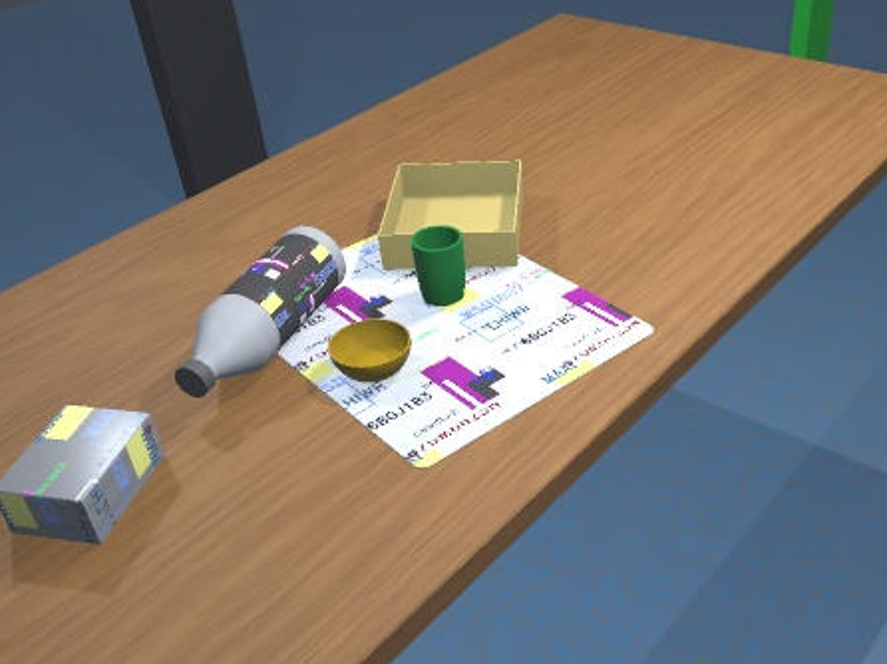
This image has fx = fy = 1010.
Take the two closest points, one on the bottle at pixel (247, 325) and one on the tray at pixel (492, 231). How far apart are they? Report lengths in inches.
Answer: 2 inches.
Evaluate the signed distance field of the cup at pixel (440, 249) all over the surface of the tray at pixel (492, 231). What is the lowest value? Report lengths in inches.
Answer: 1 inch.
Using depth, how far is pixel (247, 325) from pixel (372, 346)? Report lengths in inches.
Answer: 4 inches.
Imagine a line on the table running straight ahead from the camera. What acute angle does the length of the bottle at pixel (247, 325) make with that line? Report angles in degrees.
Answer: 28°.
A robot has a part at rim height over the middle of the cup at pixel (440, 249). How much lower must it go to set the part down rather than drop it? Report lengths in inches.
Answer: 2 inches.
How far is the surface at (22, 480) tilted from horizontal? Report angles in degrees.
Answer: 0°.
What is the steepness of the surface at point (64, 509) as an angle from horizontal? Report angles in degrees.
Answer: 89°.
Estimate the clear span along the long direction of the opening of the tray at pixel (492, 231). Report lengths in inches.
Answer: 6 inches.
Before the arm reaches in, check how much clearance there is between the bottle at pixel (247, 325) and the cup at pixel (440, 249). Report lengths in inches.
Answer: 3 inches.
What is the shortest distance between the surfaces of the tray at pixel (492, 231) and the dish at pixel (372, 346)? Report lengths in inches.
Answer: 5 inches.
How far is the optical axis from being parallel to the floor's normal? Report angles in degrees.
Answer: 56°.
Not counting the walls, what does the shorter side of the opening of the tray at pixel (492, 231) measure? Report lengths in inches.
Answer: 5 inches.
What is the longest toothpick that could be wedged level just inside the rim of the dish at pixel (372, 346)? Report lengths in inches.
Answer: 3 inches.
